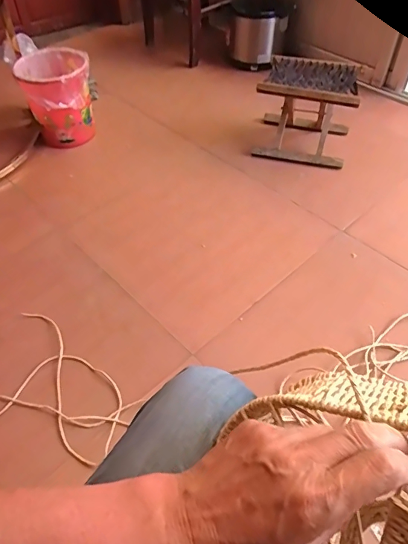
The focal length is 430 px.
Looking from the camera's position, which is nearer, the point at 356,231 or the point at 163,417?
the point at 163,417

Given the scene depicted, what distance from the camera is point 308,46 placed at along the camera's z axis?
1825 mm

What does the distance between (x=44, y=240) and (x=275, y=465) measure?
1134mm

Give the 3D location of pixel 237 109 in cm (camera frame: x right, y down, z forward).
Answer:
(12.9, -62.8, 164.7)

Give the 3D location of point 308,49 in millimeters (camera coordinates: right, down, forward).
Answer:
(452, -960, 1840)

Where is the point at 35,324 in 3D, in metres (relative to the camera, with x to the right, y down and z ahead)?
(-0.412, 0.130, 1.044)

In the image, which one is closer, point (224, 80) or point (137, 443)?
point (137, 443)

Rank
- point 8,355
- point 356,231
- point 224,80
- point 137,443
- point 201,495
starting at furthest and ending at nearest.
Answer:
point 224,80 > point 356,231 > point 8,355 > point 137,443 > point 201,495

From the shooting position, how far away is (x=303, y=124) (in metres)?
1.51

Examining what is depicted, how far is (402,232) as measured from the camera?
1220 mm

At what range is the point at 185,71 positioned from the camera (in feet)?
6.24

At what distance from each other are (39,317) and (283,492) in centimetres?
92.8

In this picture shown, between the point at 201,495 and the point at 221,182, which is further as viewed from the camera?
the point at 221,182

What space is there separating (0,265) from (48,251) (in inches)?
5.35

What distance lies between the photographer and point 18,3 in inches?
77.96

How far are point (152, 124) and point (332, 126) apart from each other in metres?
0.66

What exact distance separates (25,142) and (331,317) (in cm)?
120.3

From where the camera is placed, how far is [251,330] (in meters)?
1.03

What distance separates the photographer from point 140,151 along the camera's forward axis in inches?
58.52

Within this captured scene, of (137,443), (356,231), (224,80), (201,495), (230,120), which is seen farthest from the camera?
(224,80)

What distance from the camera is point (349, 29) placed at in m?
1.72

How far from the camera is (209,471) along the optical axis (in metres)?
0.28

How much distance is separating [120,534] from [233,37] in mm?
1936
